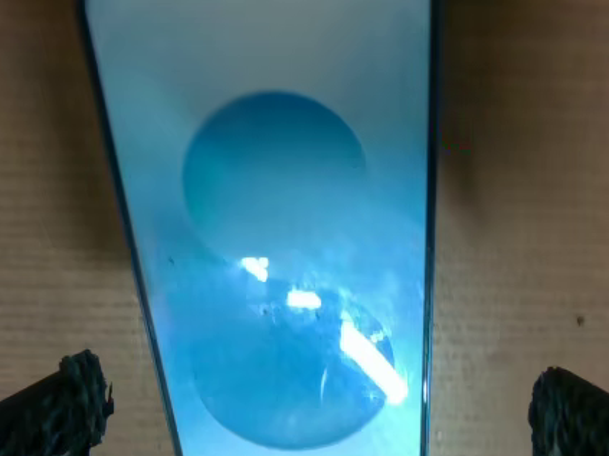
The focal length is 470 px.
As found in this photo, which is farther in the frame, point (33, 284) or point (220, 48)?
point (33, 284)

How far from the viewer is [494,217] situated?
0.123 metres

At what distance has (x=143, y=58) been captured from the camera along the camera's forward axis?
9.9 cm

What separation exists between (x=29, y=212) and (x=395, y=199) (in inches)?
3.59

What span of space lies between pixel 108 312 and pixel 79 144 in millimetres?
46

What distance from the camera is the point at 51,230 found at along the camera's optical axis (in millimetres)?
121

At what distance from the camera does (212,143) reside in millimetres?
105

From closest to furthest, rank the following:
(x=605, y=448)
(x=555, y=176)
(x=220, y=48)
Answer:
(x=605, y=448) → (x=220, y=48) → (x=555, y=176)

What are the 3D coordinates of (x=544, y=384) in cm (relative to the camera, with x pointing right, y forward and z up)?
(4.8, 9.2, -3.2)

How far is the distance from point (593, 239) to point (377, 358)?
0.222 ft

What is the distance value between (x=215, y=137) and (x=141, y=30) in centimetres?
2.6

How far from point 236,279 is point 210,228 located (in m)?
0.015

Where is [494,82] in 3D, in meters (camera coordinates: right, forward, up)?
(0.046, 0.111, 0.035)

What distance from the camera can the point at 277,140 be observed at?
4.13 inches

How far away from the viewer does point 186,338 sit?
0.123 metres

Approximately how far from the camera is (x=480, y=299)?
0.131 m

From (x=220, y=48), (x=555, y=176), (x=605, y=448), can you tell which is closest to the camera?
(x=605, y=448)

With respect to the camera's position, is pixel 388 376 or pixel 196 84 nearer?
pixel 196 84

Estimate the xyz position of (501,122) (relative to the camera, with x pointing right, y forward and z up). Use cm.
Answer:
(4.9, 11.4, 2.6)

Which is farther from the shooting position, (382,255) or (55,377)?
(382,255)

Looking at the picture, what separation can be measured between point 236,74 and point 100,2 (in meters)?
0.030

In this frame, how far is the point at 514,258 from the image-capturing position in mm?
127

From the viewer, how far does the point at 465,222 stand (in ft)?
0.403
